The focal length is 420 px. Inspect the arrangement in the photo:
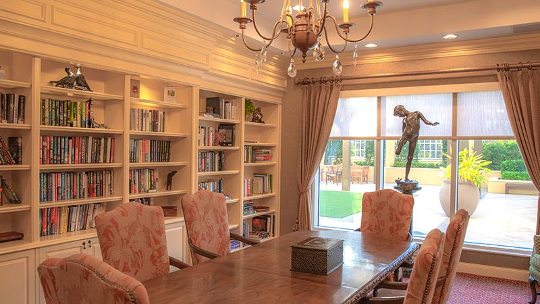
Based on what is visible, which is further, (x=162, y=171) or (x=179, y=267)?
(x=162, y=171)

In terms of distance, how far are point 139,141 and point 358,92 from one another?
294 centimetres

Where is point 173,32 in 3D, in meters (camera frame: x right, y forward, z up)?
(-0.88, 3.84, 1.09)

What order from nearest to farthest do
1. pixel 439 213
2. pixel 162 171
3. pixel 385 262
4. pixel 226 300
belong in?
pixel 226 300
pixel 385 262
pixel 162 171
pixel 439 213

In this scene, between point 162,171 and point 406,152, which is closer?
point 162,171

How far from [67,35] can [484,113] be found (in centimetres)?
438

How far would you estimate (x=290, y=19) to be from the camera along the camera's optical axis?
2.72m

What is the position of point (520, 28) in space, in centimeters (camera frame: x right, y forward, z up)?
(257, 431, 127)

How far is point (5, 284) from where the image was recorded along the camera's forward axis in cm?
280

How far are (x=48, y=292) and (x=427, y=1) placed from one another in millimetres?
4298

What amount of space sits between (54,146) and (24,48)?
2.51 ft

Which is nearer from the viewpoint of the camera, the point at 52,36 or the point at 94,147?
the point at 52,36

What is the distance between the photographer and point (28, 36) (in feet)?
9.29

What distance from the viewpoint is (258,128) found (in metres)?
6.11

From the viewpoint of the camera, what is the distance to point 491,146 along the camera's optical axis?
4.89 meters

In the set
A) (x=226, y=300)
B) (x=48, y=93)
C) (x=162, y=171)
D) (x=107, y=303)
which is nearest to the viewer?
(x=107, y=303)

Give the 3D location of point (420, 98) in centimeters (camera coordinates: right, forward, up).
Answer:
(187, 520, 66)

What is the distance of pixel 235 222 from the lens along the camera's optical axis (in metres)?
5.24

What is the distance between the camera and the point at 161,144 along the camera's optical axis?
422 centimetres

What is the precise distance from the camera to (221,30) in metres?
4.29

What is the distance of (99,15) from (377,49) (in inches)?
133

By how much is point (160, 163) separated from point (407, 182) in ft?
9.05

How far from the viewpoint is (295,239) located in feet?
10.8
